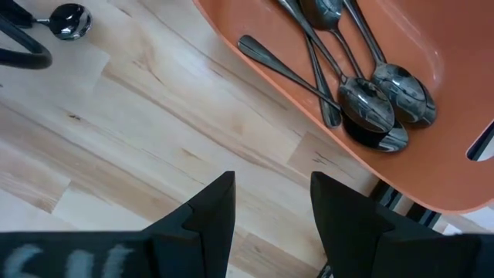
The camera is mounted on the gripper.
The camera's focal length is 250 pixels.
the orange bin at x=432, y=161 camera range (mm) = 231
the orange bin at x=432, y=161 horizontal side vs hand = right
